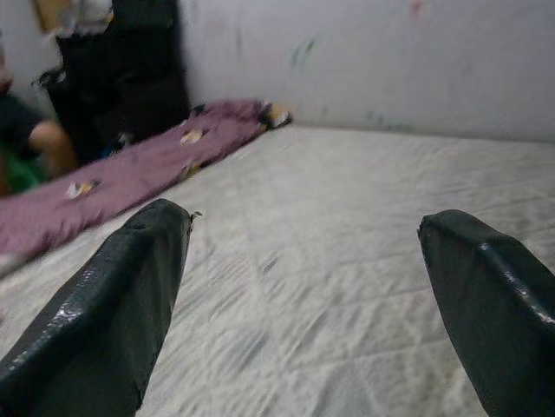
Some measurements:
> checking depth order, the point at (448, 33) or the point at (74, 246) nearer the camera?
The point at (74, 246).
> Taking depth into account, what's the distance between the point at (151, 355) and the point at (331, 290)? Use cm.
About 54.3 centimetres.
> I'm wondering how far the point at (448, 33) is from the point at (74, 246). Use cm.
About 118.4 centimetres.
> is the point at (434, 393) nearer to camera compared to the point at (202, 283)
Yes.
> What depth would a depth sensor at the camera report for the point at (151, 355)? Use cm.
About 7.7 centimetres.
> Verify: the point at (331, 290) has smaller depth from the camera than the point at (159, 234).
No.
